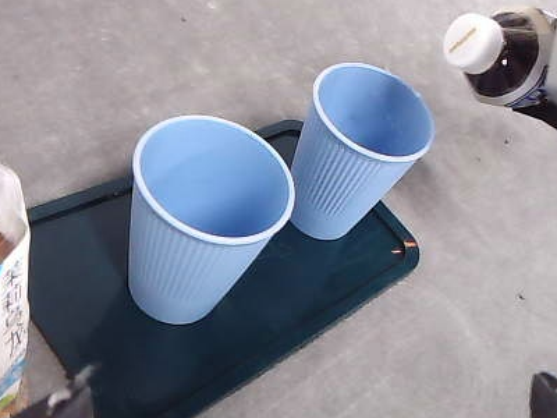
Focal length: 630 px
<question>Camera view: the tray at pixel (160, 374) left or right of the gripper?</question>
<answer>From what I can see, left.</answer>
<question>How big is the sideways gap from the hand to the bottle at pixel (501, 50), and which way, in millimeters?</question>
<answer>For the bottle at pixel (501, 50): 97 mm right.</answer>
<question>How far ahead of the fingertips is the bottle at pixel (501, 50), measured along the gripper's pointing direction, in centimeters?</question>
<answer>23.7 cm along the approach axis.</answer>
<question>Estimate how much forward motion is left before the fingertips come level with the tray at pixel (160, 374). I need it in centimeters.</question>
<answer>21.2 cm from the fingertips.</answer>
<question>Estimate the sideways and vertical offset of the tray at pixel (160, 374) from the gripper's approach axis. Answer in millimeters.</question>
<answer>It's 89 mm left and 128 mm down in the gripper's frame.</answer>
